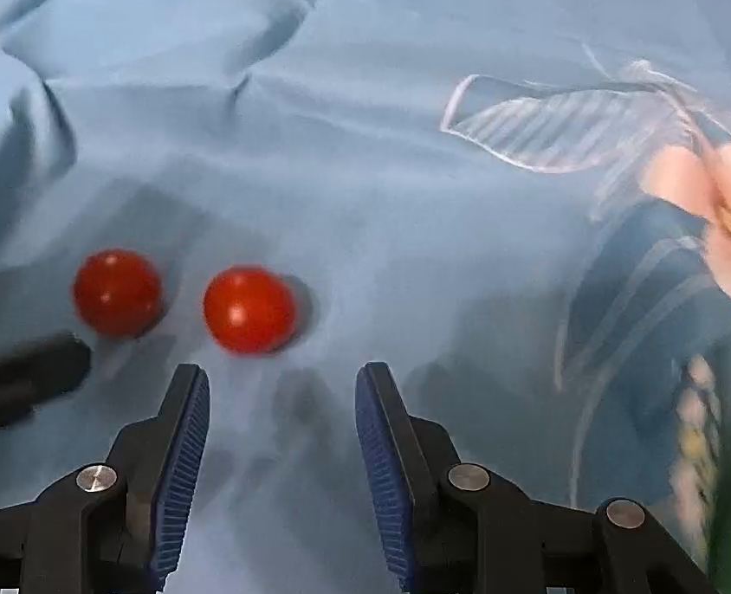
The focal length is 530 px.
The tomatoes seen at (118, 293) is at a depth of 0.16 metres.
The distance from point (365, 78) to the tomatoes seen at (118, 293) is 0.12 metres.
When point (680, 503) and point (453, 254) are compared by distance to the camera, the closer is point (680, 503).
